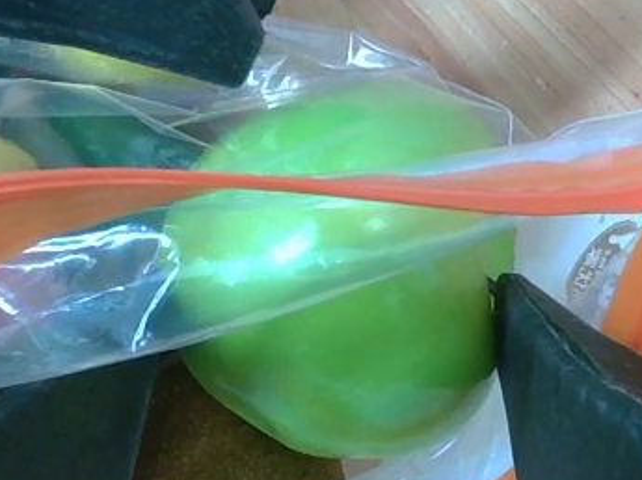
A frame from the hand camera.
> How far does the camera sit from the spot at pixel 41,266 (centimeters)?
Depth: 10.8 centimeters.
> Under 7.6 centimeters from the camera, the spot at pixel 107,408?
nope
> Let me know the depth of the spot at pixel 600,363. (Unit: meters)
Estimated at 0.095 meters.
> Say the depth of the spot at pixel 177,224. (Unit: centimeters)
I'd estimate 11.6 centimeters.
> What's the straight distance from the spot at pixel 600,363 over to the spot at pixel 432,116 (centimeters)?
roughly 5.6 centimeters
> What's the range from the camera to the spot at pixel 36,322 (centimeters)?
That's 10.4 centimeters.
